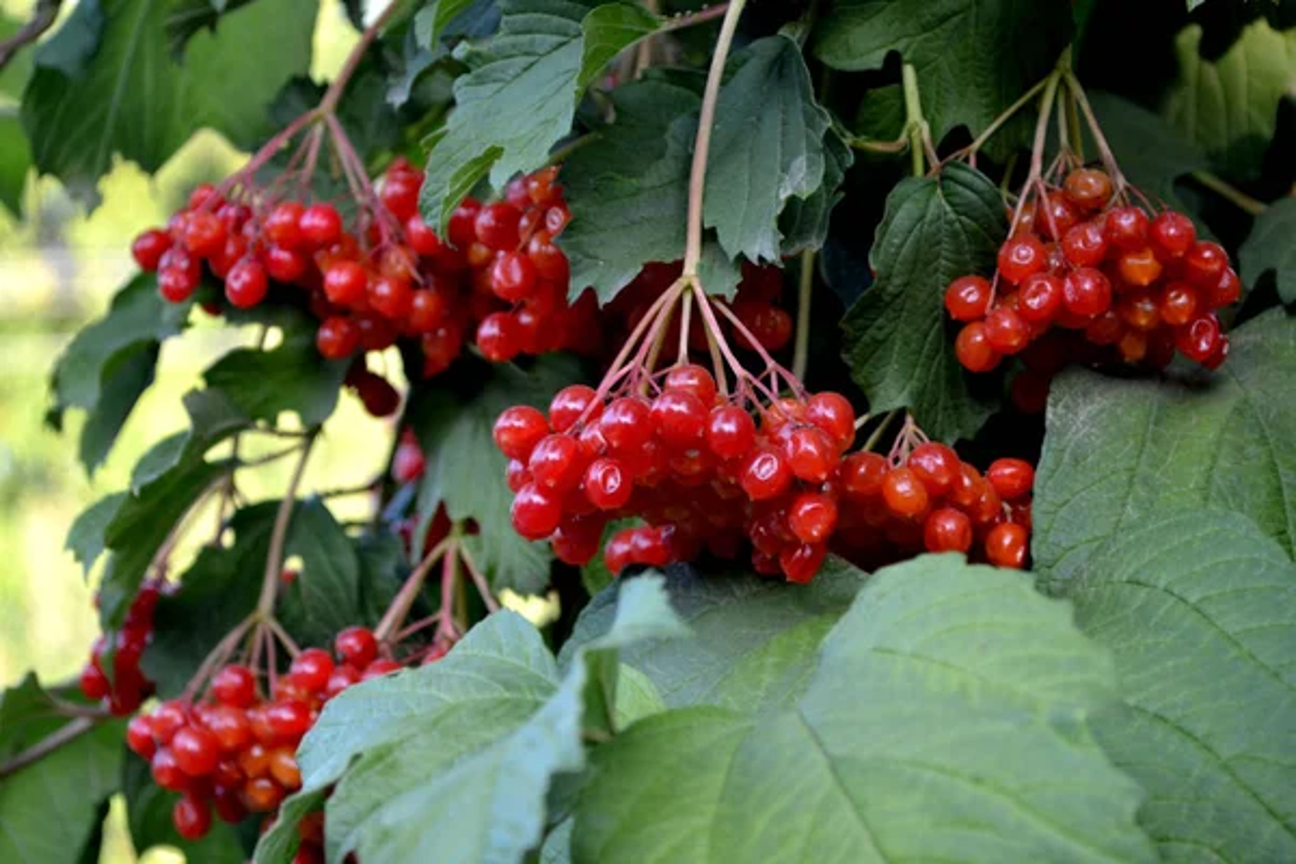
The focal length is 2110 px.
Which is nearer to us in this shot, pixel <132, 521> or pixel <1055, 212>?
Pixel <1055, 212>
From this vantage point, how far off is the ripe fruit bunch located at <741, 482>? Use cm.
37.7 cm
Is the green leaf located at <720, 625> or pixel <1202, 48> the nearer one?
The green leaf located at <720, 625>
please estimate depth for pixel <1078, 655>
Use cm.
32.5 cm
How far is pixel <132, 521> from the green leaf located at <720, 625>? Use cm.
17.6 cm
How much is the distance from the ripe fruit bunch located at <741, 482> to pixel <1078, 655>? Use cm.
7.6 cm
